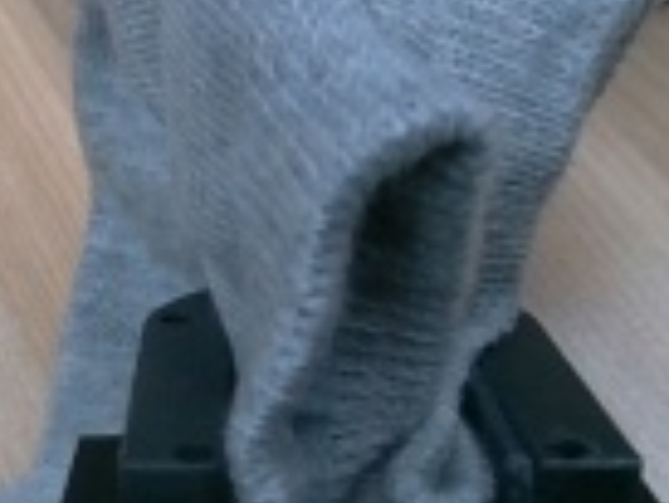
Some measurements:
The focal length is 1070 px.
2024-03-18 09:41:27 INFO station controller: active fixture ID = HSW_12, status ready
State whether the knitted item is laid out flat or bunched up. Bunched up
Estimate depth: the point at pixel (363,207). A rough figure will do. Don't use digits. three inches
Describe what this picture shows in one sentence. A grey knitted fabric item with a ribbed, open edge is bunched up between two black gripper jaws, above a light wood-look surface.
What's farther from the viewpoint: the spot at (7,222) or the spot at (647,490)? the spot at (7,222)
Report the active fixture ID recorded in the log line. HSW_12
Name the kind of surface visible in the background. A light wood-grain surface
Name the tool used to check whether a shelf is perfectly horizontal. A spirit level
